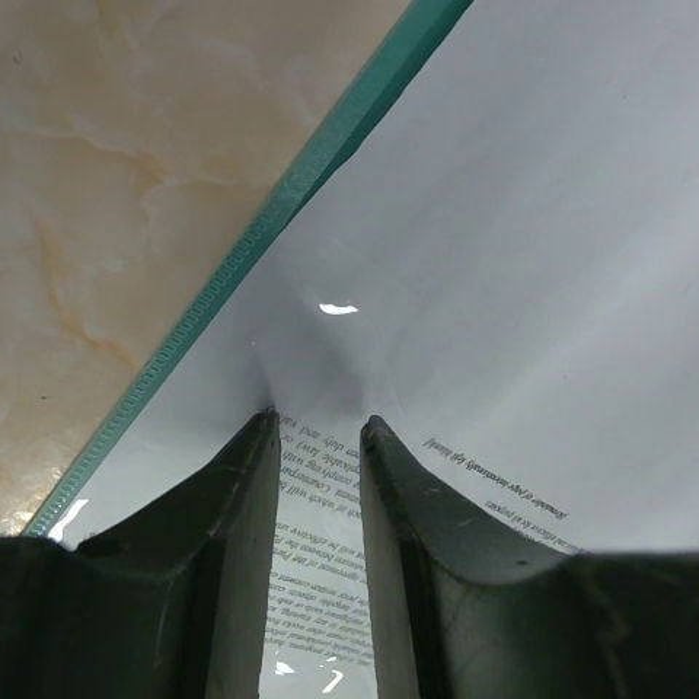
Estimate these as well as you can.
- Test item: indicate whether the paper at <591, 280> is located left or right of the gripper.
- right
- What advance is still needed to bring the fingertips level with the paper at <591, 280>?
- 3.2 centimeters
